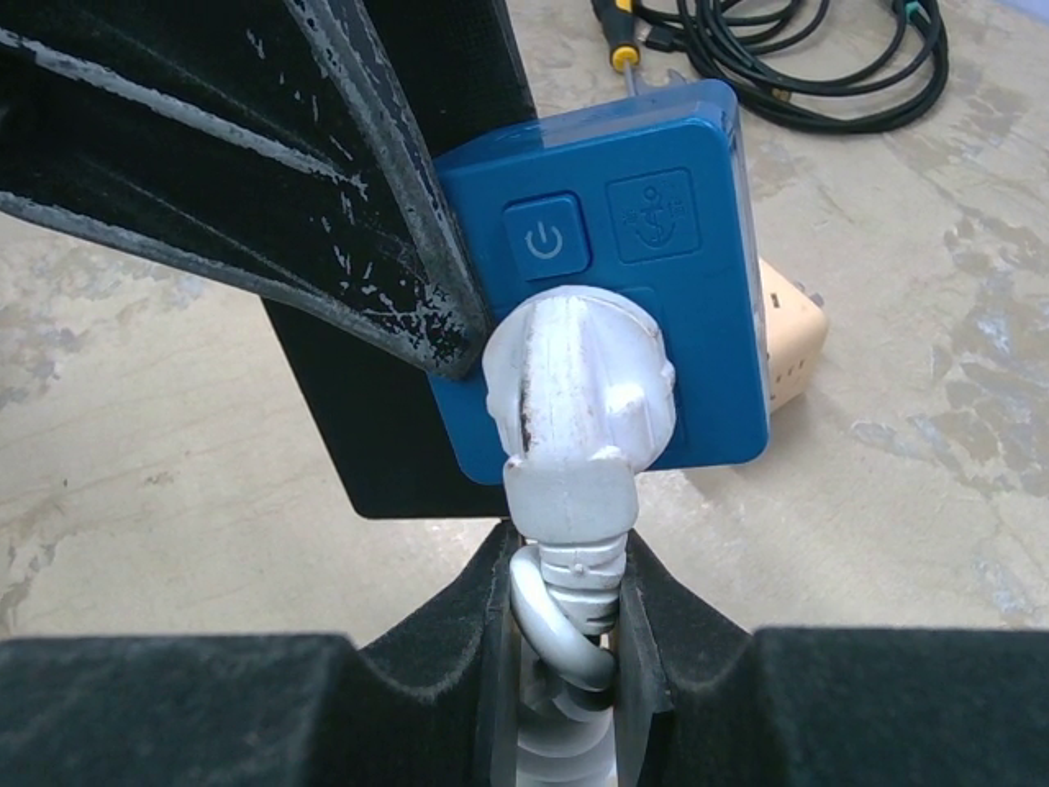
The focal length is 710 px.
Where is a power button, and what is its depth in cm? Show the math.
Pixel: (551, 253)
Edges: (539, 200), (555, 275)
Span in the image = √((555 − 539)² + (275 − 200)²) = 77 px
True span ≈ 1.2 cm
Distance = focal length × true span / span in the image = 710 × 1.2 / 77 = 11.1 cm
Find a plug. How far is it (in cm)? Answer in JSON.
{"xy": [797, 323], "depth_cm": 28.9}
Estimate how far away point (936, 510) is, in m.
0.30
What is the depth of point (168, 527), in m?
0.33
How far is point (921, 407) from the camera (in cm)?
32.8
